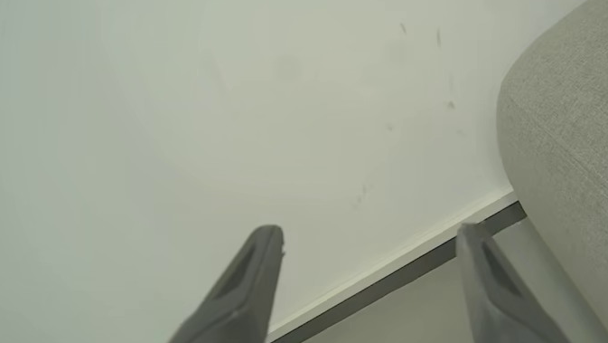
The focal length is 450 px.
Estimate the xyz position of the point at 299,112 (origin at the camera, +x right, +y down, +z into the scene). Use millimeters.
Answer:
(-4, -80, 625)

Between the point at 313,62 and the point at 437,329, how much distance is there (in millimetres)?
440

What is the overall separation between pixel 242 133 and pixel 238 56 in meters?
0.104

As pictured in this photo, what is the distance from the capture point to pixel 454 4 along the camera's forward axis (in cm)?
54.3

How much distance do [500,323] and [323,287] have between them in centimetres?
72.0

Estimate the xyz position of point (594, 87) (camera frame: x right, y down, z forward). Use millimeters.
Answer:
(219, -66, 304)

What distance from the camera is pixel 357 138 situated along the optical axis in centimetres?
63.5

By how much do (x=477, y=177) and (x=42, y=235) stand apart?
2.275ft

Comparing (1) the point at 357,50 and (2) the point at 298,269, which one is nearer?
(1) the point at 357,50

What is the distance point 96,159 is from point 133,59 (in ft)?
0.540

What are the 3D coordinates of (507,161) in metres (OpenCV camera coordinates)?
(0.216, -0.013, 0.439)

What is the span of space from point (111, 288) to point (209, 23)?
48.8 centimetres

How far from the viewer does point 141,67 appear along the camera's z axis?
0.613 metres

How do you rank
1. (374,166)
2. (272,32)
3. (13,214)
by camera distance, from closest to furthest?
(272,32) → (374,166) → (13,214)

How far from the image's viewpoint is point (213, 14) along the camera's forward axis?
1.892 ft

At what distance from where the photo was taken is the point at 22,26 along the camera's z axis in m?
0.600

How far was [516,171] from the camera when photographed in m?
0.419

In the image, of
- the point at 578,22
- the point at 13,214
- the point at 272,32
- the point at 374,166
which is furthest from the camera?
the point at 13,214

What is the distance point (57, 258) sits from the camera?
0.771m

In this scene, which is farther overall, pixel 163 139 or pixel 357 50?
pixel 163 139

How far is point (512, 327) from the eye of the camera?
2.73 inches

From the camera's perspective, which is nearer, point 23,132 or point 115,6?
point 115,6

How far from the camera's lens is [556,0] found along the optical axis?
0.529 metres
